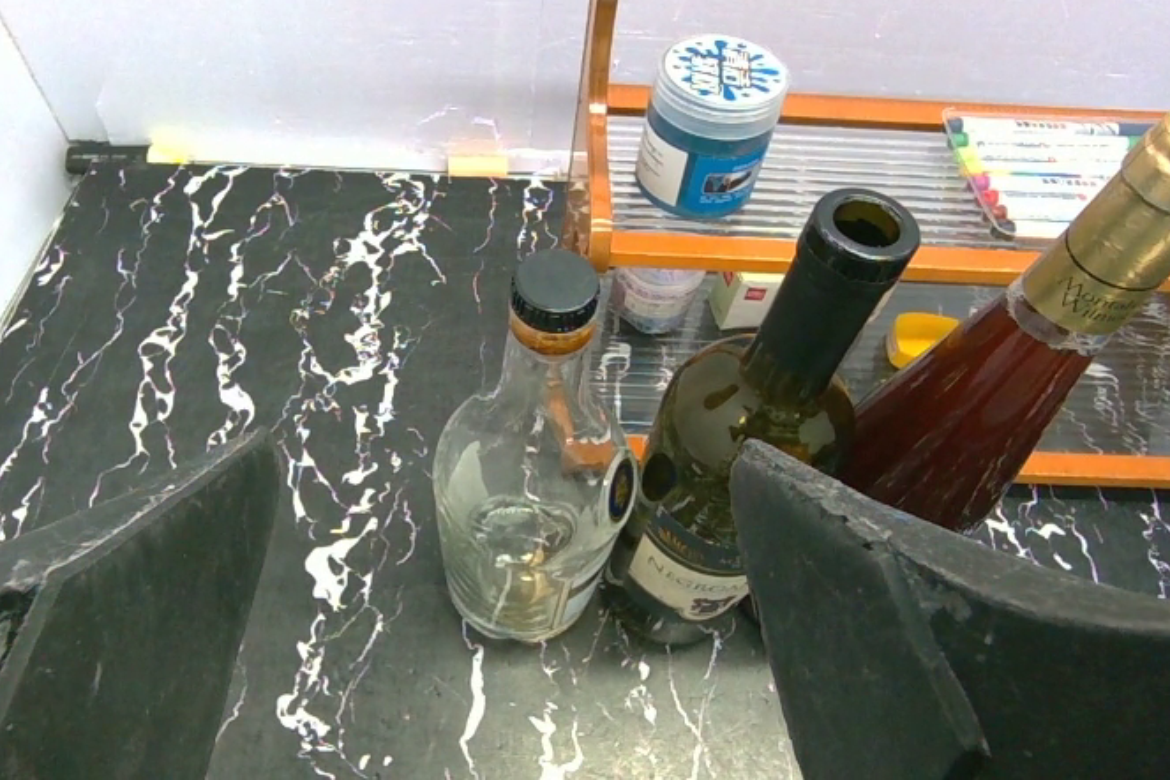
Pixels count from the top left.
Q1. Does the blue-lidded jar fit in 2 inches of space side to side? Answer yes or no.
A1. No

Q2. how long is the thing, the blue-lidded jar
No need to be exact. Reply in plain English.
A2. About 4 inches, I think.

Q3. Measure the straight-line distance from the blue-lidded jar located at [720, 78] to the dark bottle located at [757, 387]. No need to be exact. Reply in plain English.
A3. Best guess: 7 inches.

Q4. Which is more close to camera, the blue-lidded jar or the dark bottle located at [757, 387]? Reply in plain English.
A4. I'd say the dark bottle.

